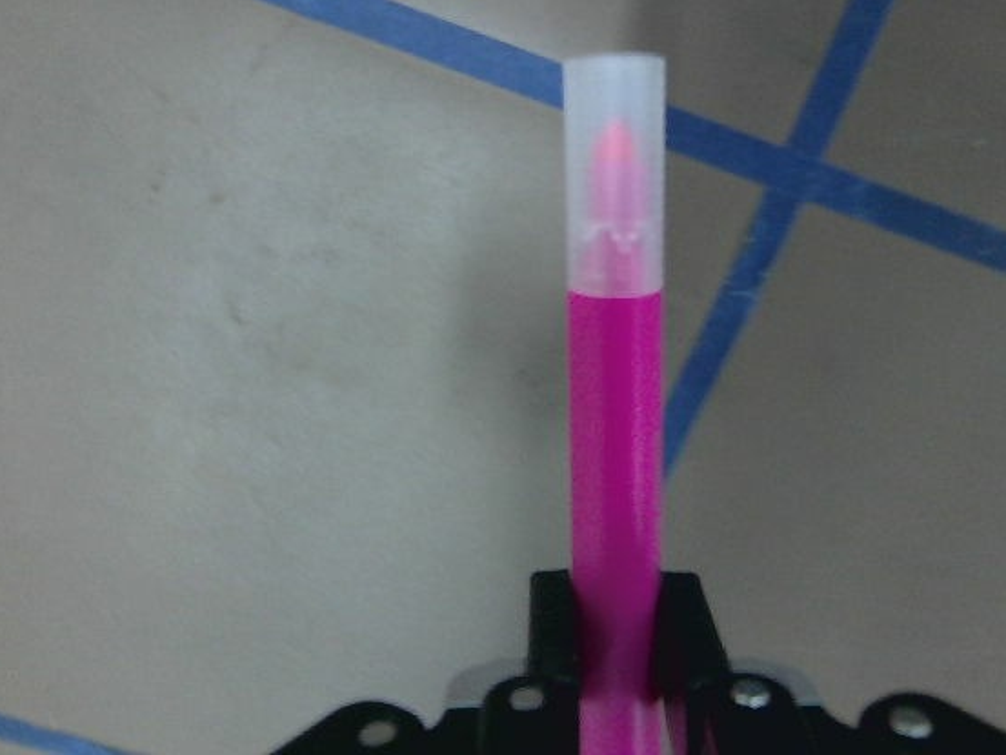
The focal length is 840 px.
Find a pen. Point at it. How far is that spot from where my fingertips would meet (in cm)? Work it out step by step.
Where the fingertips would meet: pixel (614, 624), depth ≈ 16.0 cm
Pen: pixel (613, 91), depth ≈ 13.2 cm
Forward = object depth - fingertip depth = 13.2 - 16.0 = -2.8 cm
Right of the fingertips ≈ -0.2 cm
Down from the fingertips ≈ -9.4 cm
Straight-line distance = √(forward² + right² + down²) = √((-2.8)² + (-0.2)² + (-9.4)²) = 9.8 cm
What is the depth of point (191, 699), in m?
0.256
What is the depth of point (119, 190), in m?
0.207
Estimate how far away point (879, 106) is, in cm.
20.3
